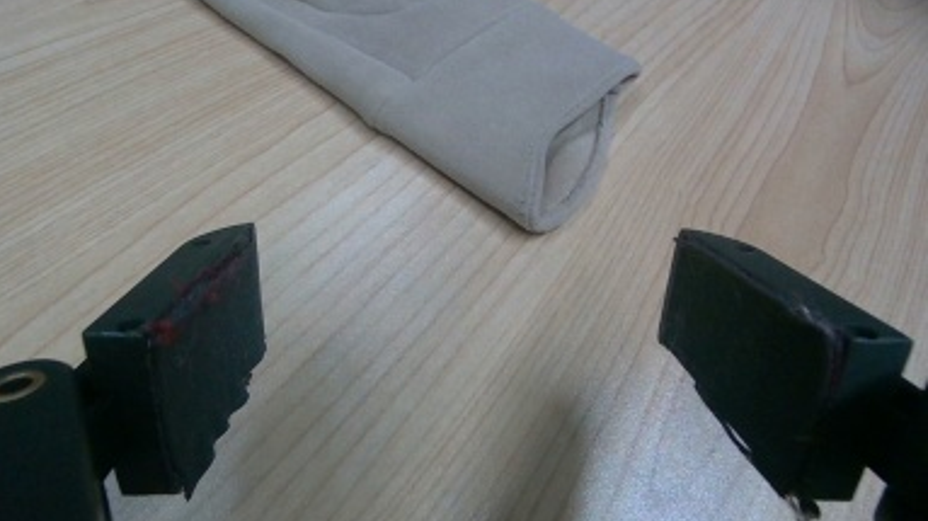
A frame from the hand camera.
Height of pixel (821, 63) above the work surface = 0.0 inches
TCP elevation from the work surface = 0.6 inches
